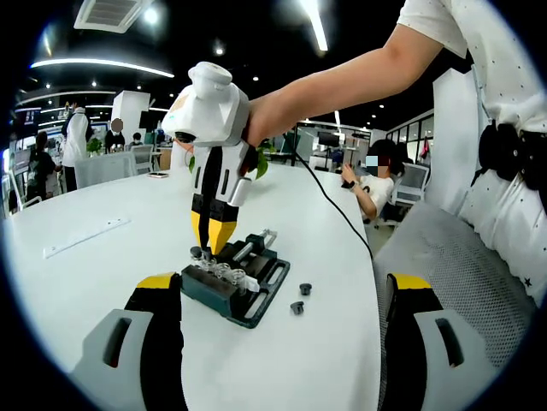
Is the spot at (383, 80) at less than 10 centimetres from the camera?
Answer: nope
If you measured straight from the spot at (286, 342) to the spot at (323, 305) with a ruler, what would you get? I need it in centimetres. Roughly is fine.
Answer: 9 centimetres
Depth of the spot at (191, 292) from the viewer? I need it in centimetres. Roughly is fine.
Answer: 20 centimetres
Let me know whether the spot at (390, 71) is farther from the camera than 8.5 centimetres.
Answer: yep
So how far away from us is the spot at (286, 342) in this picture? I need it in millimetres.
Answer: 166 millimetres
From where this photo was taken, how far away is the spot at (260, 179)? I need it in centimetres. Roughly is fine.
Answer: 108 centimetres
